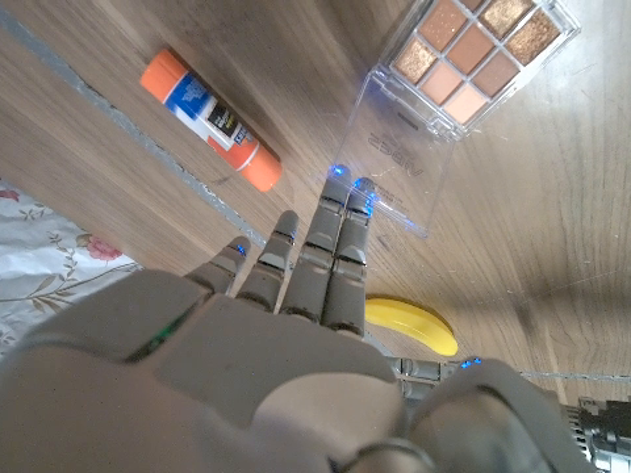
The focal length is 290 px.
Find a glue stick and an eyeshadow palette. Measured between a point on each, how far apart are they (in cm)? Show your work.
Glue stick: pixel (170, 83), depth: about 18.9 cm
Eyeshadow palette: pixel (471, 46), depth: about 15.4 cm
Offset in the image plane: about 17.6 cm
Depth offset = 18.9 - 15.4 = 3.5 cm
Straight-line distance = sqrt(offset in the image plane^2 + depth offset^2) = sqrt(17.6^2 + 3.5^2) = 17.9 cm
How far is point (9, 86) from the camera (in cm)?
25.1
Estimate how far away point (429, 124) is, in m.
0.190
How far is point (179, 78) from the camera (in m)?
0.192
